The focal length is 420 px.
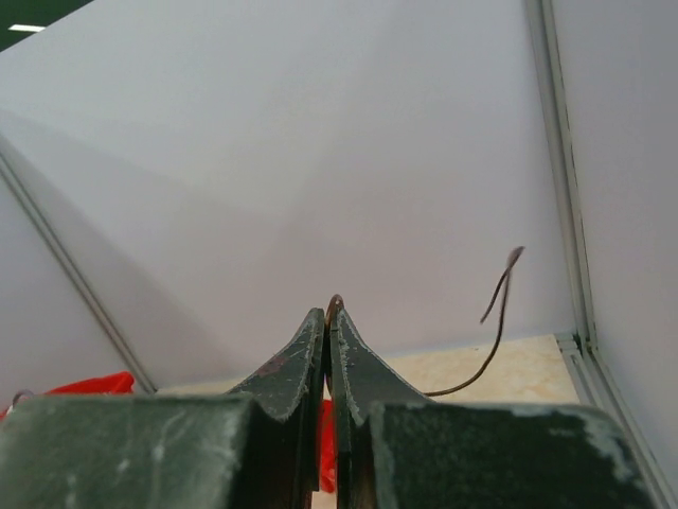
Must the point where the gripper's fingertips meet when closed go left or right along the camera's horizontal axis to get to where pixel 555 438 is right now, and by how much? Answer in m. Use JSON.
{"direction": "right", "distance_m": 0.021}

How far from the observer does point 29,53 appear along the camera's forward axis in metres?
0.902

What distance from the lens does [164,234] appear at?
1030 millimetres

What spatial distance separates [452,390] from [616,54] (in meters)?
0.637

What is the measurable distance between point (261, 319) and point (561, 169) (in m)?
0.763

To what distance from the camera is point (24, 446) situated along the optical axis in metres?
0.033

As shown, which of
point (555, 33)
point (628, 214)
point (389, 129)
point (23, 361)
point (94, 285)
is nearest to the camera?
point (628, 214)

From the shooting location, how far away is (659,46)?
0.383 meters

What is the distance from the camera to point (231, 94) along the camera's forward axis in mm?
843

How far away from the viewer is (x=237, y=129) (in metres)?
0.873

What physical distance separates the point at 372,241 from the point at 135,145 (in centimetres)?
58.3

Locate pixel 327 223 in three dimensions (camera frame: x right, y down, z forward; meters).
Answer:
(-0.024, -0.077, 0.920)

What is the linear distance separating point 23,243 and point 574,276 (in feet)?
4.209

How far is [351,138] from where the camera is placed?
82.9 cm

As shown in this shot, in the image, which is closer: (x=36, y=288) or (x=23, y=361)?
(x=23, y=361)

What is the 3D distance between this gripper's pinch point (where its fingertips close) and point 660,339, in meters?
0.549

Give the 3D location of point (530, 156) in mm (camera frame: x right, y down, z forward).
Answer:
(357, -190, 771)

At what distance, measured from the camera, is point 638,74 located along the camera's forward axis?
1.413 feet

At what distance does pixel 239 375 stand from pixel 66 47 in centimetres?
89.6

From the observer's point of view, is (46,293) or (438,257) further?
(46,293)

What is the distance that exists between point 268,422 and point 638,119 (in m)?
0.554

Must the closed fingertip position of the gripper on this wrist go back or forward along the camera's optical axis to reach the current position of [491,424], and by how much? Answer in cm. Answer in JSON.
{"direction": "back", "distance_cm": 11.6}

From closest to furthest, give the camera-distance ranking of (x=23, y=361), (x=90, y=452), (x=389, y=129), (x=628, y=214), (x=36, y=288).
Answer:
(x=90, y=452)
(x=628, y=214)
(x=389, y=129)
(x=23, y=361)
(x=36, y=288)

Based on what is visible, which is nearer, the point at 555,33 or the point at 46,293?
the point at 555,33

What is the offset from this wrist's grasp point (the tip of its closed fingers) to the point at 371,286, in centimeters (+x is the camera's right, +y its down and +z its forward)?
(7.9, 4.6, 81.6)

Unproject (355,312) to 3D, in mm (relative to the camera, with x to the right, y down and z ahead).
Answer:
(40, 131, 1006)

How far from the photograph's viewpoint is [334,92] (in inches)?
31.41
